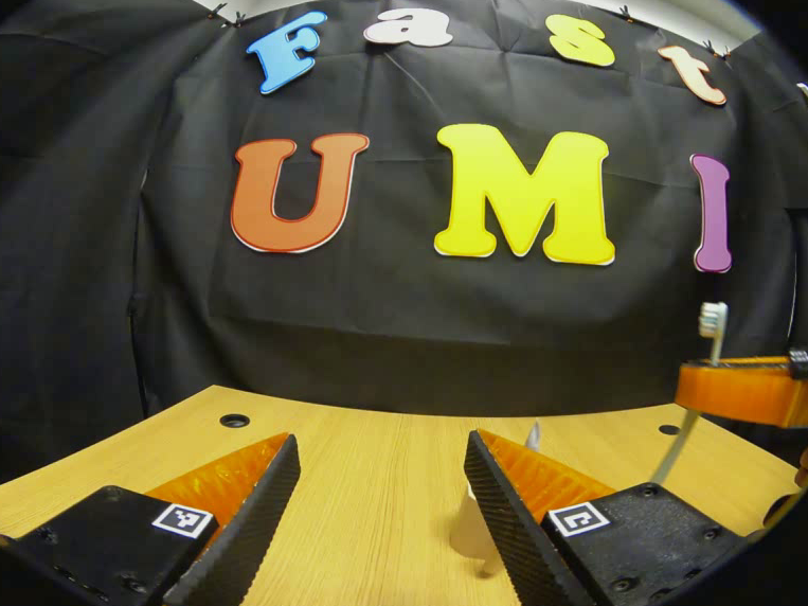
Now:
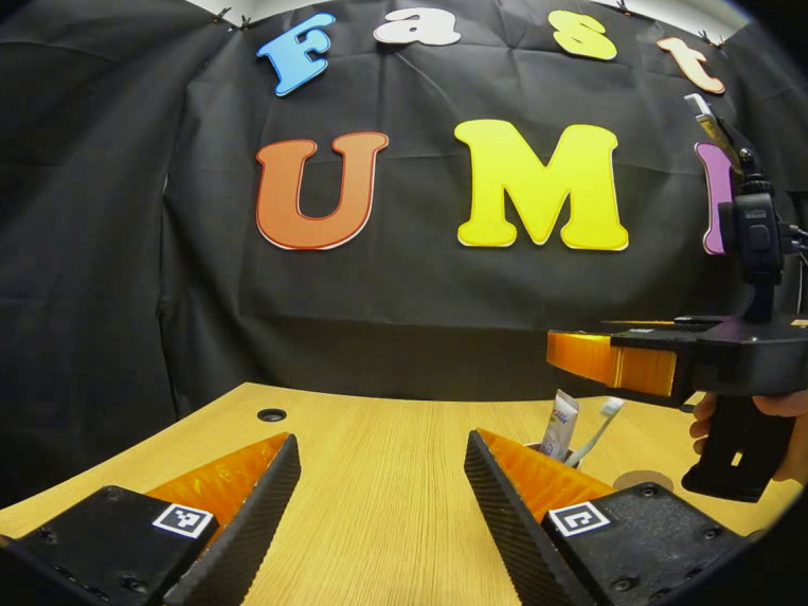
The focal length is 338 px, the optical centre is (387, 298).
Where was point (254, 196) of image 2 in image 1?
[230, 196]
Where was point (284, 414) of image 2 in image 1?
[247, 420]
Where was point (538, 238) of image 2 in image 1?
[519, 250]
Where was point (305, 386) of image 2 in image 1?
[272, 392]
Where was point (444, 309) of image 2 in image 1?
[416, 320]
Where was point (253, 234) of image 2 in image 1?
[227, 235]
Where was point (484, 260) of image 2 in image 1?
[461, 270]
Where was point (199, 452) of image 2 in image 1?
[156, 456]
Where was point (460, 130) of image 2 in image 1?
[443, 134]
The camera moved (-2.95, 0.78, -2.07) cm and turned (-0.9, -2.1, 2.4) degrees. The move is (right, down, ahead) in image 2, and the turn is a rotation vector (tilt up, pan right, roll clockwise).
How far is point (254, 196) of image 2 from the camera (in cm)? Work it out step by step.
In image 1: (230, 196)
Lens distortion: too large to triangulate
Depth by eye ≈ 64.2 cm
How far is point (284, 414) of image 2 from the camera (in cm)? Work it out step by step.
In image 1: (247, 420)
Lens distortion: too large to triangulate
Depth by eye ≈ 50.0 cm
